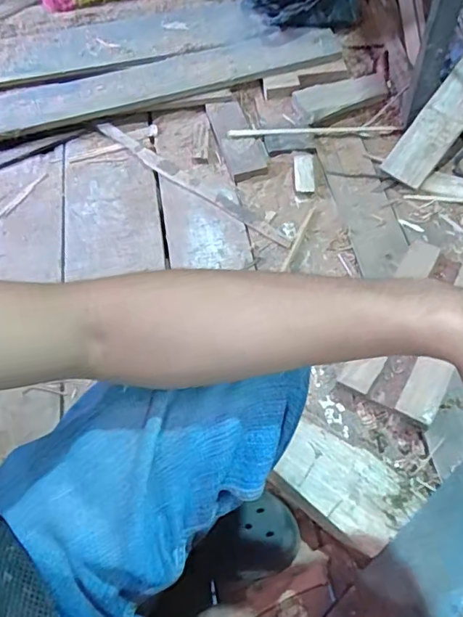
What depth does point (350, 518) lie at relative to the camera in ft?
1.915

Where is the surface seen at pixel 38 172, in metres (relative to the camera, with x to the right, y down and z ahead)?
(-0.418, -0.295, 1.070)

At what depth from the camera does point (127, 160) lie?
1060mm

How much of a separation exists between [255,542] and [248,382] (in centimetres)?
36.8

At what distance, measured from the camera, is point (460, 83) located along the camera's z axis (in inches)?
36.32

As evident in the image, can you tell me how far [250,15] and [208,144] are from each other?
1.193 feet

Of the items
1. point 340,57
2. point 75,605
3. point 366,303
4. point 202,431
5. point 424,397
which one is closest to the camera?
point 366,303

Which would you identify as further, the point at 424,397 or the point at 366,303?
the point at 424,397

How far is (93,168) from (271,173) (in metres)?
0.379

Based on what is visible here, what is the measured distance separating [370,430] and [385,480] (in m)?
0.130

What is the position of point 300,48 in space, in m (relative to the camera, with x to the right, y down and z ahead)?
(0.154, -0.585, 1.110)

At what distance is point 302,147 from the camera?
1.008 meters

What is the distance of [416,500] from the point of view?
0.591 m

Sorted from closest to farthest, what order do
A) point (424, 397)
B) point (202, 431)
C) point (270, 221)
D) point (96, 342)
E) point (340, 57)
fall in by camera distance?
point (96, 342) < point (202, 431) < point (424, 397) < point (270, 221) < point (340, 57)

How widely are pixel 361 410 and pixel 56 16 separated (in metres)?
1.176

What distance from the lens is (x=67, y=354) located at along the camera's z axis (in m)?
0.294

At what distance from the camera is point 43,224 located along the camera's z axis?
0.987 m

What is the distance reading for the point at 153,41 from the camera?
1.140 meters

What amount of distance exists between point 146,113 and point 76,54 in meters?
0.239

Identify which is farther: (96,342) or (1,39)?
(1,39)

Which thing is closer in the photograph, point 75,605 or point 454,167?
point 75,605

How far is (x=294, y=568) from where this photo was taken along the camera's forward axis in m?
0.633

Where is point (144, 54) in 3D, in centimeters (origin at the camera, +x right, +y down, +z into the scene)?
(-20.1, -59.0, 114.4)
